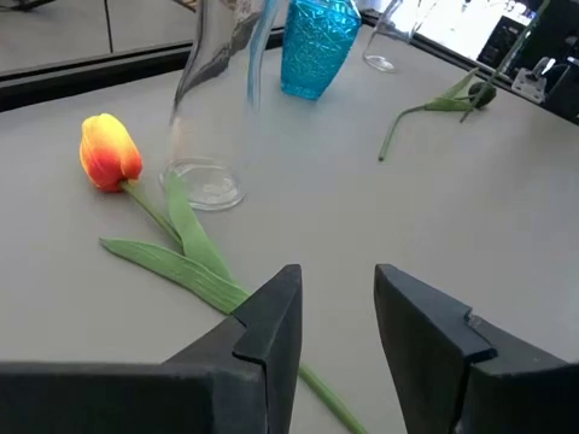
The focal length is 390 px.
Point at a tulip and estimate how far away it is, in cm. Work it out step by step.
Location: (110, 157)
Opposite edges: (87, 118), (122, 180)
Span in pixels = sqrt((122 - 87)**2 + (180 - 118)**2) = 71 px
True span ~ 4.3 cm
Distance from the camera = focal length * true span / span in pixels = 390 * 4.3 / 71 = 23.6 cm
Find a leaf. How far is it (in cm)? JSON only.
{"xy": [220, 293], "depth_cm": 20.4}
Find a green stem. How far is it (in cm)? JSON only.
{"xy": [136, 194], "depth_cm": 23.6}
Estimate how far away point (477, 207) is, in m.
0.356
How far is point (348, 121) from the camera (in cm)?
40.8
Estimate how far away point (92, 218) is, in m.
0.221
